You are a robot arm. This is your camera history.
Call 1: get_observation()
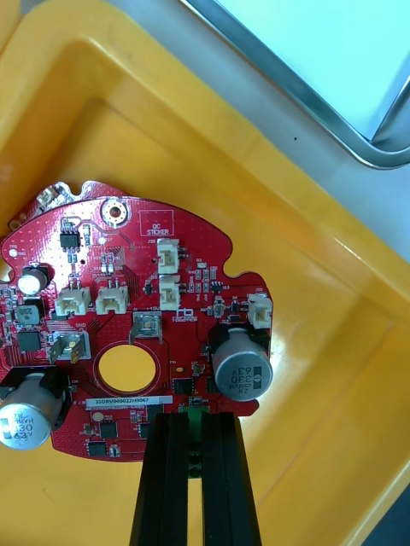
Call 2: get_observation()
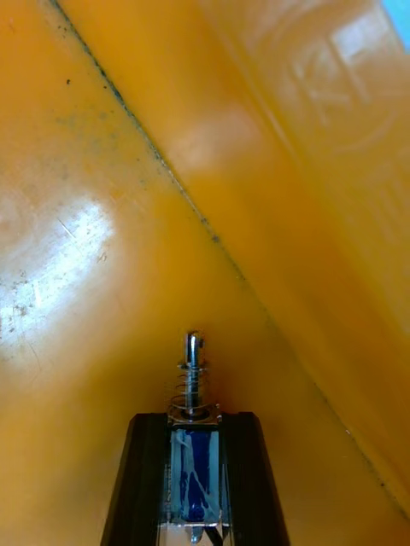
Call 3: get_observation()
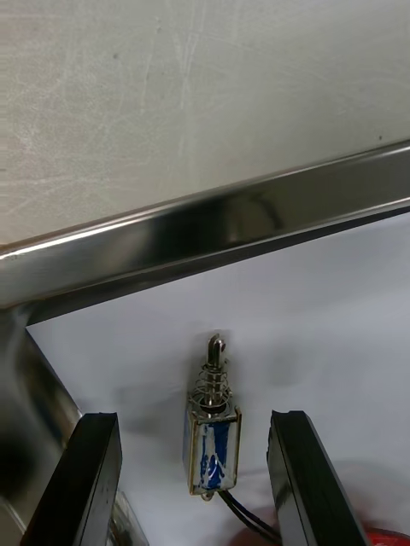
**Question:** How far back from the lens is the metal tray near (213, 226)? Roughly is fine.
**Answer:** Its depth is about 7 centimetres.

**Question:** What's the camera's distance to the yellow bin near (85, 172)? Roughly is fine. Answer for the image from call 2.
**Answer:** Roughly 9 centimetres from the viewpoint.

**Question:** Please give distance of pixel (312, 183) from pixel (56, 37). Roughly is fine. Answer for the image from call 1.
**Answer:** Approximately 12 centimetres.

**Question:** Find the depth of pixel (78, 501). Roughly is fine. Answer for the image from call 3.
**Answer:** 8 centimetres.

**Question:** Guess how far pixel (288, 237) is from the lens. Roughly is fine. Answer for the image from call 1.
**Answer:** Depth: 22 centimetres.

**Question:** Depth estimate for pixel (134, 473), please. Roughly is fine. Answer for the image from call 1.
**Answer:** The camera is 24 centimetres from pixel (134, 473).

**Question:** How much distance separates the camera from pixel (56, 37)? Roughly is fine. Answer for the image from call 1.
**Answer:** It's 12 centimetres away.

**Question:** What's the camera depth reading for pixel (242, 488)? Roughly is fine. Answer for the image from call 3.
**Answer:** Pixel (242, 488) sits about 13 centimetres away.

